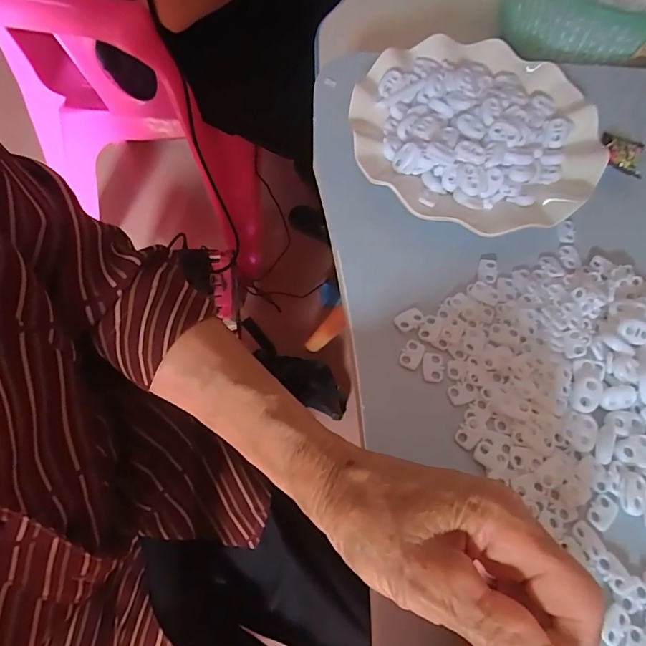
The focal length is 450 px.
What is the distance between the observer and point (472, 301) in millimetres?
286

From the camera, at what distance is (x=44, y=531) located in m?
0.240

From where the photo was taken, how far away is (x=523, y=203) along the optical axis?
303mm

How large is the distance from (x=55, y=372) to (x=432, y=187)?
26.2 centimetres

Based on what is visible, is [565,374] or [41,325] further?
[565,374]

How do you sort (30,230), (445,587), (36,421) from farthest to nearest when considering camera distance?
(36,421) → (30,230) → (445,587)

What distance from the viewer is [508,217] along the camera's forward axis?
30.8 centimetres

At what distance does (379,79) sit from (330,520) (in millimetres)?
308

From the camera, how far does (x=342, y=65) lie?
35.4cm

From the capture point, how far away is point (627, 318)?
0.268m

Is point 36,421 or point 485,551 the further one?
point 36,421

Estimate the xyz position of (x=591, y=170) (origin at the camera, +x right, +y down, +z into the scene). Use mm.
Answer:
(186, -105, 310)

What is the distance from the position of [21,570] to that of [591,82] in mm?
534

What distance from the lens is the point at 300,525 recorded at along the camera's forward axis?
393 millimetres

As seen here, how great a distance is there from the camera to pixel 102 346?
28.0 centimetres

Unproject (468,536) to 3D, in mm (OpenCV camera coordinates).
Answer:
(57, 83, 175)

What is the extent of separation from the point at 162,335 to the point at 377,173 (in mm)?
174

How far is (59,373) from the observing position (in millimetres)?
255

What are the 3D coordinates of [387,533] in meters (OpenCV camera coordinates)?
(0.025, 0.082, 0.173)

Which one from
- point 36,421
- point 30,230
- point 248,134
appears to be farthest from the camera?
point 248,134

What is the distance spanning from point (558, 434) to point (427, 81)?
0.859 ft

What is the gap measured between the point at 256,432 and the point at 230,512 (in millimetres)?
192

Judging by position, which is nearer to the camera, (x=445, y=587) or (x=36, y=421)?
(x=445, y=587)
